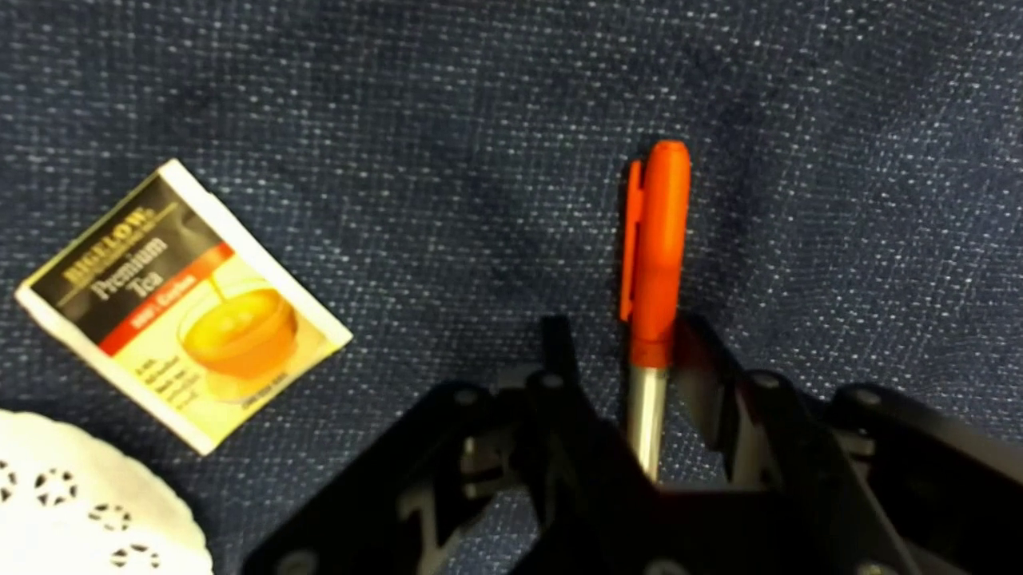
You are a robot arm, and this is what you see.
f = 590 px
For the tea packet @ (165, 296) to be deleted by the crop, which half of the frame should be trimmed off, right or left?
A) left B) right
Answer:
A)
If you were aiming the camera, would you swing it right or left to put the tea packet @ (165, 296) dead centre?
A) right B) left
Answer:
B)
